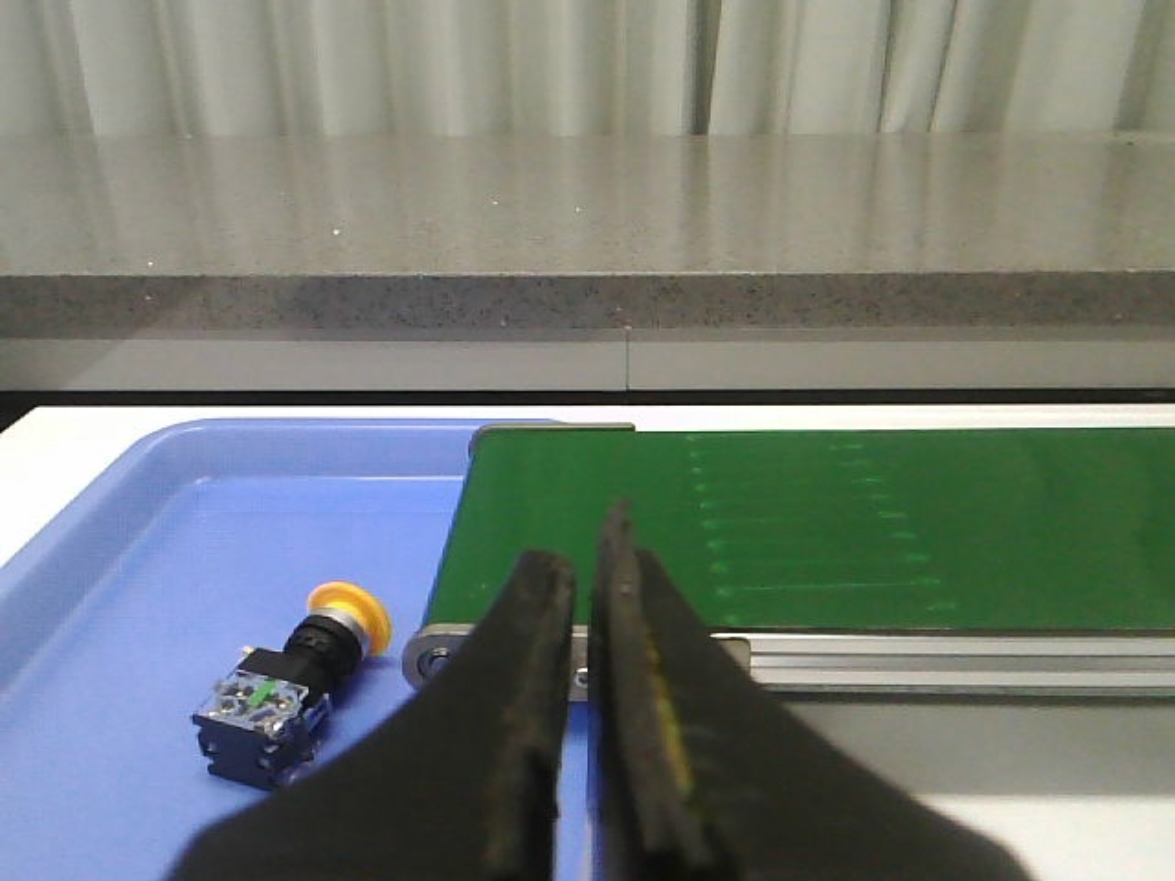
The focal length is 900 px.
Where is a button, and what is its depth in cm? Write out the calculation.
Location: (296, 678)
Edge pixels: (246, 650), (329, 713)
Apparent size = √((329 - 246)² + (713 - 650)²) = 104 px
Actual size ≈ 4.1 cm
Depth = focal length × actual size / apparent size = 900 × 4.1 / 104 = 35.5 cm
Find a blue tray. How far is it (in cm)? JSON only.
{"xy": [111, 553], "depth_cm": 45.3}
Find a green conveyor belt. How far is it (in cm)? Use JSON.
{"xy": [827, 524], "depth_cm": 36.1}
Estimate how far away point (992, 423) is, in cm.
58.8
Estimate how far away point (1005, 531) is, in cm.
35.2
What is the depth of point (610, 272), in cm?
59.2
